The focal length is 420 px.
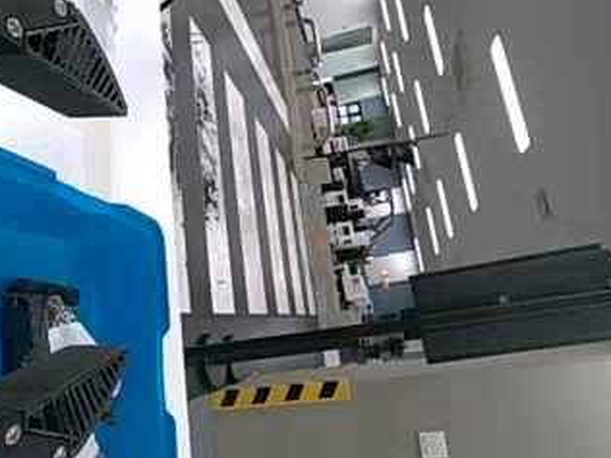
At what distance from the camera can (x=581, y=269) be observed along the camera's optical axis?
1.565 meters

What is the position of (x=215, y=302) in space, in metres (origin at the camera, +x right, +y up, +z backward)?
(-0.594, -0.483, -2.729)

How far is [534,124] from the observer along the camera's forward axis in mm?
4103

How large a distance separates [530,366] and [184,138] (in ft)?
7.673

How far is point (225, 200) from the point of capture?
3229mm

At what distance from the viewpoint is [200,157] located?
289.1 centimetres

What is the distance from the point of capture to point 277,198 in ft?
16.843

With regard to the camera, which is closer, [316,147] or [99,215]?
[99,215]

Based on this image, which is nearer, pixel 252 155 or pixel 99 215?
pixel 99 215

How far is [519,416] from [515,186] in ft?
11.029

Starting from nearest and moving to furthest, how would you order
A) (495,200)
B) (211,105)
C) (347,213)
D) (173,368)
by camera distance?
(173,368), (211,105), (495,200), (347,213)

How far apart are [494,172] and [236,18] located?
369.2cm

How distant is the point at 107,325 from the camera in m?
0.422

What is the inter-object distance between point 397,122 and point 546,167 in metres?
4.604

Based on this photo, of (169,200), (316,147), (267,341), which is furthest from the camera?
(316,147)

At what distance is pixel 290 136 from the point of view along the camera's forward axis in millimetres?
7055

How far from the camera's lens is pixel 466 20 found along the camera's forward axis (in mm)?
5406

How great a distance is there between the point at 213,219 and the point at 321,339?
1584 millimetres

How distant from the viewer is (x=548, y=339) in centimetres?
158.4

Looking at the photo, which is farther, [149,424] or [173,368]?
[173,368]

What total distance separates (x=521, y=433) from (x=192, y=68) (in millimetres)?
3010

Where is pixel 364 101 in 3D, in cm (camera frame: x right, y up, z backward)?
(118.3, 260.0, -862.1)

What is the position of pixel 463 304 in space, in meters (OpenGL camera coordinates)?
(0.574, -0.277, -1.576)
